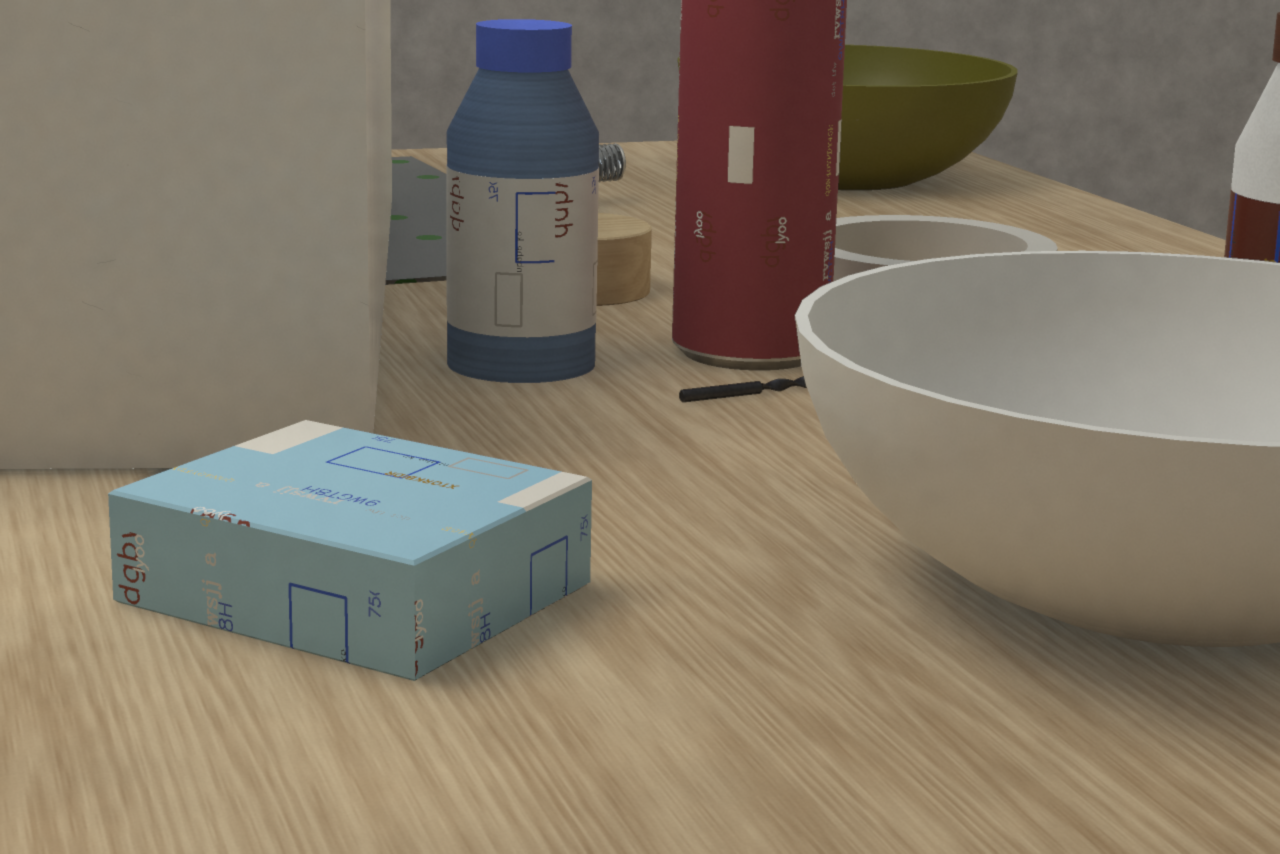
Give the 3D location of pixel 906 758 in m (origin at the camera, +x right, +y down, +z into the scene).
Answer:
(0.053, 0.065, 0.435)

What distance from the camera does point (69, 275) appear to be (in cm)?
58.1

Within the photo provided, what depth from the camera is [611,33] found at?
148.15 inches

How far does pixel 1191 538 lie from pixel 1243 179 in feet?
0.71

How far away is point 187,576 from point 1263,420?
286 millimetres

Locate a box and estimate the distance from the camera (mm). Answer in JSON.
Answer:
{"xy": [352, 545], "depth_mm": 467}

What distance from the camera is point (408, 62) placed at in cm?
377.7

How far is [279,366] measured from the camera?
1.948 ft

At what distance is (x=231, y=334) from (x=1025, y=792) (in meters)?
0.27

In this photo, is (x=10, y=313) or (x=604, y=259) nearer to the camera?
(x=10, y=313)

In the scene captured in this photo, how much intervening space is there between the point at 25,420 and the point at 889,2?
329.1 centimetres

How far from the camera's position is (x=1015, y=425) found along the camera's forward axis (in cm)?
44.4

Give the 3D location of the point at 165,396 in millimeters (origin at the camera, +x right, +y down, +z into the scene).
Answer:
(-128, -8, 593)

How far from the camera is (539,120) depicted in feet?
2.23

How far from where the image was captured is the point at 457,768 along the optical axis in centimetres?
42.6

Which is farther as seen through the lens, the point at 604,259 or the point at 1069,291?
the point at 604,259

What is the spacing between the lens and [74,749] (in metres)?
0.43

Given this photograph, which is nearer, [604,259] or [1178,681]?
[1178,681]
